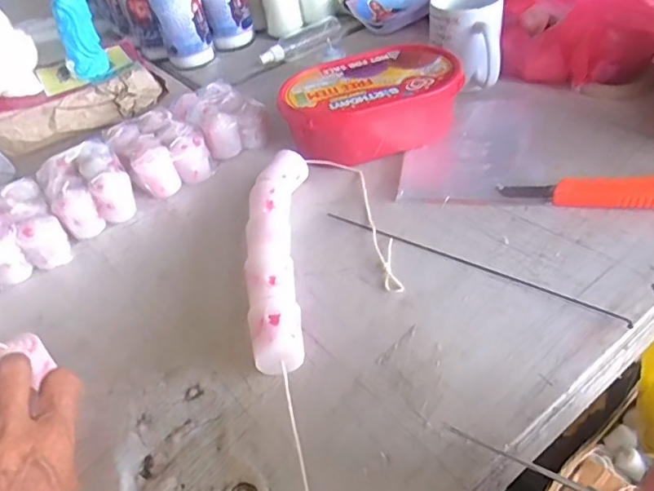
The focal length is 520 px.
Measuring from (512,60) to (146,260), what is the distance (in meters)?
0.50

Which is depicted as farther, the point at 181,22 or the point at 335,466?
the point at 181,22

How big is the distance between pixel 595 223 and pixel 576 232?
0.71 inches

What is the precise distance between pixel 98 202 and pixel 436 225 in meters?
0.33

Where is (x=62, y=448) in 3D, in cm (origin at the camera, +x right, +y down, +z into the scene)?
(-15.4, 11.8, 30.4)

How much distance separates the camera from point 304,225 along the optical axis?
0.48 m

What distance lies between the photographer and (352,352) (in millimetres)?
376

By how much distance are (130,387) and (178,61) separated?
0.61 meters

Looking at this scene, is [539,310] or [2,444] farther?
[539,310]

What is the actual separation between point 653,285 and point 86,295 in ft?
1.49

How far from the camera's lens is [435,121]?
0.54 metres

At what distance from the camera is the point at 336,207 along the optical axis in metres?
0.50

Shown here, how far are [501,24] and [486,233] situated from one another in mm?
329

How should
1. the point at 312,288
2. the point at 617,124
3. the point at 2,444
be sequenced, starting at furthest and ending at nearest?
the point at 617,124 → the point at 312,288 → the point at 2,444

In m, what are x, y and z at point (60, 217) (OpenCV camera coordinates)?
(-0.254, -0.027, 0.498)

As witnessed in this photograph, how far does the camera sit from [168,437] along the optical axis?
0.35m

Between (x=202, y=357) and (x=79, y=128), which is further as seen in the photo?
(x=79, y=128)

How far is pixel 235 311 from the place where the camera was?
1.363 ft

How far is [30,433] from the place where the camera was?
0.30m

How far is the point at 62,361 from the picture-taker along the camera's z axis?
1.321 feet

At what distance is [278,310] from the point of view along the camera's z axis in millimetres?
368

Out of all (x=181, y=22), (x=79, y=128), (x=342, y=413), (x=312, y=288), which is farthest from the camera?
(x=181, y=22)

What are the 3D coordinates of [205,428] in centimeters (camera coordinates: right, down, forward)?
(-8.2, 12.4, 35.3)
